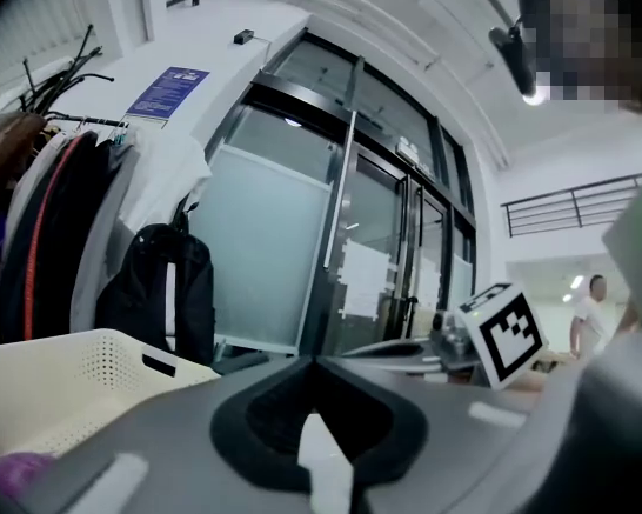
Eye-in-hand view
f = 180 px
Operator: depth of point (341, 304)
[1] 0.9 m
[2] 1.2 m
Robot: 2
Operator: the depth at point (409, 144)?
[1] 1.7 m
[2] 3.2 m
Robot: 1
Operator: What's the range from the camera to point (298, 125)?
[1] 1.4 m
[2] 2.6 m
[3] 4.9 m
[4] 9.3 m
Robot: 1
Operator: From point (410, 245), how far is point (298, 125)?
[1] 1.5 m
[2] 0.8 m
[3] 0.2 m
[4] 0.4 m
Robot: 1
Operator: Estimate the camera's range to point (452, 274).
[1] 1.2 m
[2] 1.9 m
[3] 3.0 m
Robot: 2
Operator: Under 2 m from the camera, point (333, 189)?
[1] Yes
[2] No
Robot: 1
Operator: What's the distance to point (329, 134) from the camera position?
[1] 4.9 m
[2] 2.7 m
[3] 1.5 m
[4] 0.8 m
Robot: 3
